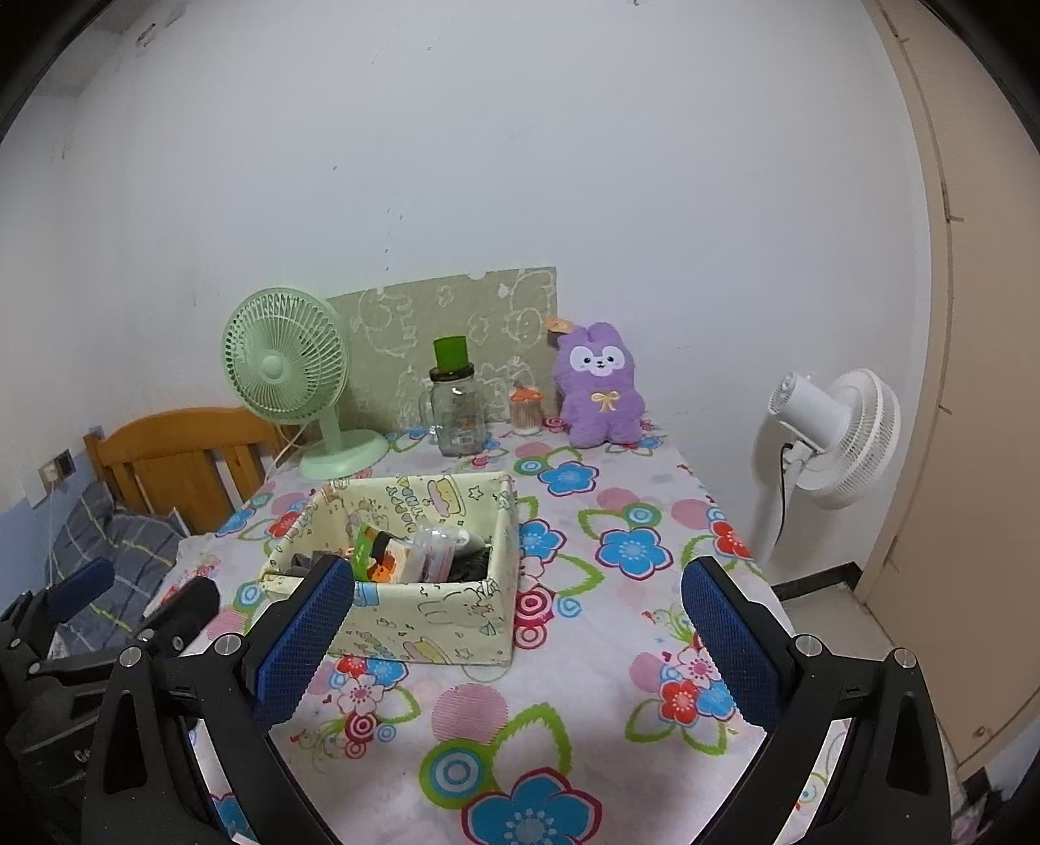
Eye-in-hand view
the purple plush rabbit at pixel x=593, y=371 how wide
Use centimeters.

Approx. 12.1 centimeters

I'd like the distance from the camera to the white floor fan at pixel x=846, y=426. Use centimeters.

Approx. 55.7 centimeters

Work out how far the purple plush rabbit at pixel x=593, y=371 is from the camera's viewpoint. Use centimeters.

Approx. 62.6 centimeters

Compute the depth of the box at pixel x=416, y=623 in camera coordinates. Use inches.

Approx. 10.3 inches

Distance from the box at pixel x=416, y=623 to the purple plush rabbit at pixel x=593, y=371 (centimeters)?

Approx. 48.1 centimeters

